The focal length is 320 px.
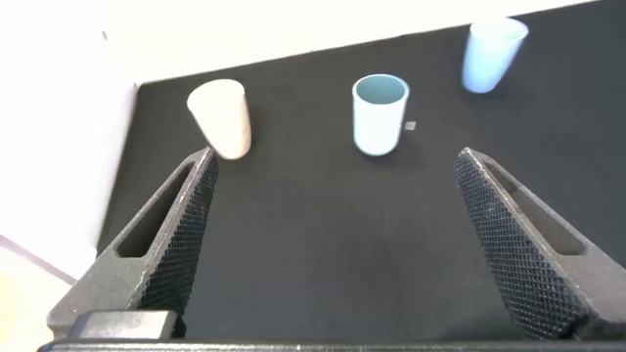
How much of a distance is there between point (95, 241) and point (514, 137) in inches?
24.61

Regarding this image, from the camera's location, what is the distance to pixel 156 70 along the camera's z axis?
0.682 meters

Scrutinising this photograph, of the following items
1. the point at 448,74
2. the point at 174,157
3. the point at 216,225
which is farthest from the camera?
the point at 448,74

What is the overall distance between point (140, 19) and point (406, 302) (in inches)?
26.49

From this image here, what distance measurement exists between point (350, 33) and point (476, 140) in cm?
38.5

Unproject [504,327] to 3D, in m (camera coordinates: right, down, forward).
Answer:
(0.195, 0.151, 0.309)

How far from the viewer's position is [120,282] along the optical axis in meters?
0.071

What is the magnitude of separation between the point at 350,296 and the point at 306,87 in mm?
407

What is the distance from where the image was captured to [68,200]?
15.89 inches

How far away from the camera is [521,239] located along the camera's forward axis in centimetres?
8.2

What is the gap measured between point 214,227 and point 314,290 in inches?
6.38

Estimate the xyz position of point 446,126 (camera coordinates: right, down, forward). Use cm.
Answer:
(22.3, -7.7, 50.3)

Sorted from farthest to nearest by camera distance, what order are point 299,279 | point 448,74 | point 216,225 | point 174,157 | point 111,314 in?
point 448,74, point 174,157, point 216,225, point 299,279, point 111,314

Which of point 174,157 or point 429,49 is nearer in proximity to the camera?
point 174,157

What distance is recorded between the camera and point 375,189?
0.437 metres

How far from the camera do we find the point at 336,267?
0.370 metres

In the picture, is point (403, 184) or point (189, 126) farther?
point (189, 126)

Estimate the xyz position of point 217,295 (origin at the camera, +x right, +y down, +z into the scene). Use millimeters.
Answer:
(-103, 140, 364)

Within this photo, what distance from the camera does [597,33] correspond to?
0.646 metres

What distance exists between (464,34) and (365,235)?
553mm

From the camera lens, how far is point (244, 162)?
1.636ft

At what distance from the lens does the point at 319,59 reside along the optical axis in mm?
670

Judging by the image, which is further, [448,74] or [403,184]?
[448,74]
